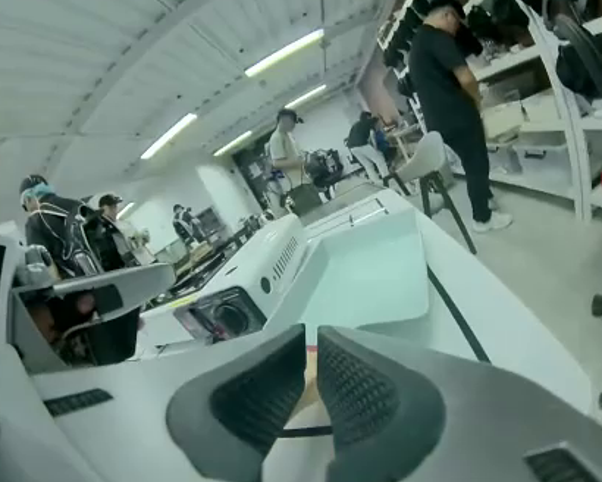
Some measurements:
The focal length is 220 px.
Operator: Has the point at column 247, row 324 got more than 50 centimetres of space between it and the camera? Format: JSON
Robot: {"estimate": false}
Operator: Check if the point at column 426, row 78 is closer to camera than the point at column 376, row 150. Format: JSON
Robot: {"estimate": true}
Operator: From where this photo was taken, how far away is the point at column 501, row 316? I need it in cm. Round it. Format: JSON
Robot: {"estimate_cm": 14}
Operator: Hey, which is nearer the camera, the point at column 486, row 356 or the point at column 125, row 143? Format: JSON
Robot: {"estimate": "point at column 486, row 356"}
Operator: So how far away from us is the point at column 407, row 77 in this picture? I need it in cm. Round it. Format: JSON
Robot: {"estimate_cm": 200}
Operator: Measure the straight-line distance from the point at column 247, row 324 to the point at column 501, row 316. I need it in cm. Round it. Format: JSON
Robot: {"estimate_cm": 26}
Operator: Measure the straight-line distance from the point at column 125, row 143 to the point at column 426, row 78. I need it in cm. Round it. Format: JSON
Robot: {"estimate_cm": 434}
